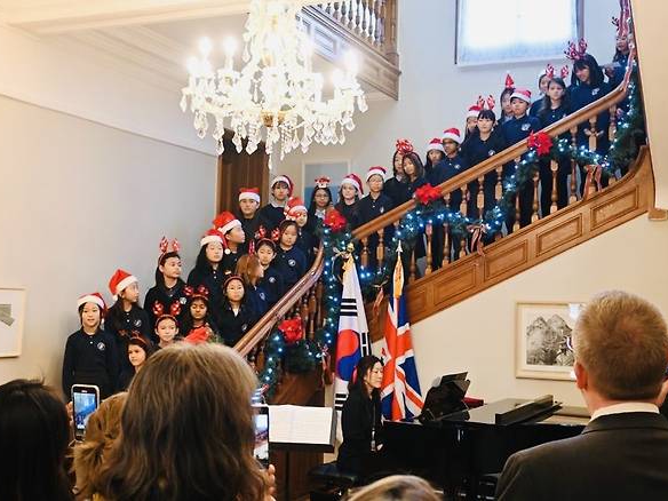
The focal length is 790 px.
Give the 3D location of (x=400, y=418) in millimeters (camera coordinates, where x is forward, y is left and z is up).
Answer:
(6869, -580, -1453)

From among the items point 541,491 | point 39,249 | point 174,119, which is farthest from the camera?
point 174,119

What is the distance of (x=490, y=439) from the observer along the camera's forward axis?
179 inches

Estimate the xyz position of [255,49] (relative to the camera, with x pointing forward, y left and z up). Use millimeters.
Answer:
(4814, 475, 1217)

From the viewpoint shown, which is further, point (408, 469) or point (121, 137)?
point (121, 137)

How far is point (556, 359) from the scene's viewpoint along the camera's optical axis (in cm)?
665

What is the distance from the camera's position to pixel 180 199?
8097 mm

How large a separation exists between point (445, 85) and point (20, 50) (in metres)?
4.95

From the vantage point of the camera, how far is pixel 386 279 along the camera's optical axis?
23.3 ft

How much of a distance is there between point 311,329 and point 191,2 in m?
3.01

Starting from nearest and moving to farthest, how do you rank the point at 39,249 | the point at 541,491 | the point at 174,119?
the point at 541,491, the point at 39,249, the point at 174,119

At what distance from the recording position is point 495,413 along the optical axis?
4685mm

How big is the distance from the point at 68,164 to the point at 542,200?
13.4 feet

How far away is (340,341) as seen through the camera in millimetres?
6953

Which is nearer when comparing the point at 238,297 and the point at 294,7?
the point at 294,7

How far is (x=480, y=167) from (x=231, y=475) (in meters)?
5.75

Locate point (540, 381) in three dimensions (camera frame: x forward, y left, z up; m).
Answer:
(6.70, -1.75, -1.11)

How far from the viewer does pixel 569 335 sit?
6.64 meters

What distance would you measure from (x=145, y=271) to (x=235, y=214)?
1.50 metres

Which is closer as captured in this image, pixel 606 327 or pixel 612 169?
pixel 606 327

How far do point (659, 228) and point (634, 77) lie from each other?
123 cm

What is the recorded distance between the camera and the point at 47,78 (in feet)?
21.2

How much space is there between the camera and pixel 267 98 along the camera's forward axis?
15.9 ft
